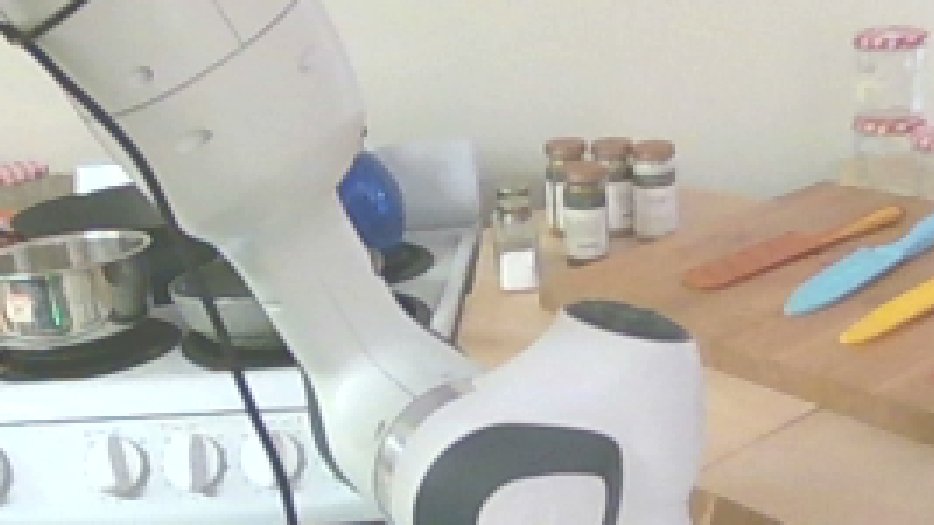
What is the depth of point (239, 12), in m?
0.51
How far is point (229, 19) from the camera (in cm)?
51.1
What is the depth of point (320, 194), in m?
0.57
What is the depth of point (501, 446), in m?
0.65
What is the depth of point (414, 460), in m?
0.66
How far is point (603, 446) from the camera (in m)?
0.67
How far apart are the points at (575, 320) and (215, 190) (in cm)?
21.8
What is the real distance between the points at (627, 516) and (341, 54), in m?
0.29
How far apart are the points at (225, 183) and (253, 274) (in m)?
0.14
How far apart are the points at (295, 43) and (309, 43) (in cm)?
0.7
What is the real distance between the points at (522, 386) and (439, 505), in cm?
7.3
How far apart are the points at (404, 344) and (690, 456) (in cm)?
16.3
